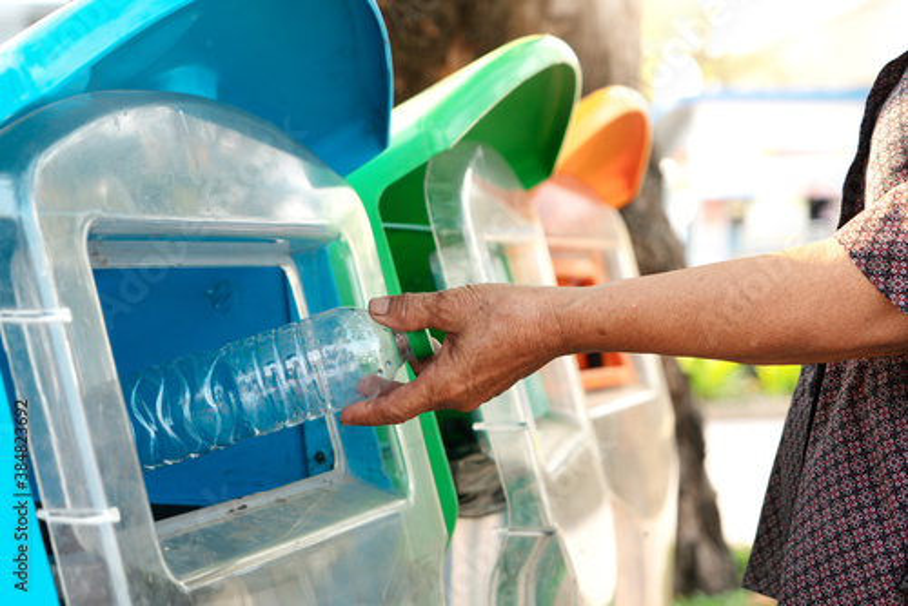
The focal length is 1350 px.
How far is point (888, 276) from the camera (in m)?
0.82
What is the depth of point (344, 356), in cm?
91.1
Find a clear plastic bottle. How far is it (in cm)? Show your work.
Location: (262, 383)
Edges: (135, 423), (422, 332)
Apparent size = √((422 − 135)² + (423 − 332)²) = 301 px
Physical size ≈ 20.0 cm
Depth = focal length × physical size / apparent size = 1350 × 20.0 / 301 = 89.7 cm
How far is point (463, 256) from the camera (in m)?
1.00
